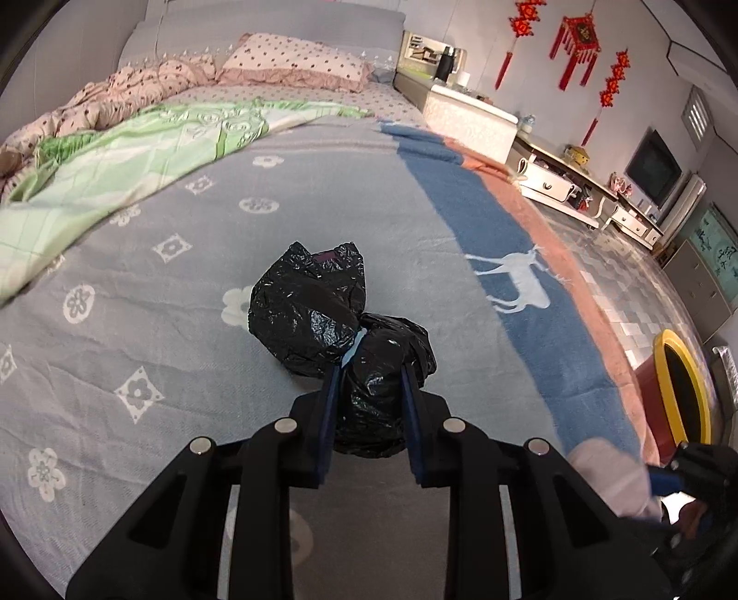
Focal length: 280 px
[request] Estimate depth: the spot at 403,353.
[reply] About 12.5 cm
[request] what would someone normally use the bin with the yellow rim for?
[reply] It's normally used for throwing away trash.
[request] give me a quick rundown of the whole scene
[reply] It's a bedroom seen from a gripper, with a tied black plastic bag between the jaws over a bed with a grey, blue and orange cover. A green blanket and a pillow are further up the bed. On the right there are white cabinets, a wall-mounted screen, red hanging decorations and a bin with a yellow rim.
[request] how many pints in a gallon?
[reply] 8 pints
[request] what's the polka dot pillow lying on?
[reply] The polka dot pillow is lying on the bed, up at the headboard end.
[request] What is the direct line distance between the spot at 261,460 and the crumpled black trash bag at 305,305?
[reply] About 8.5 cm
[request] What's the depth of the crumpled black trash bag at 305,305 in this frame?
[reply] About 13.7 cm
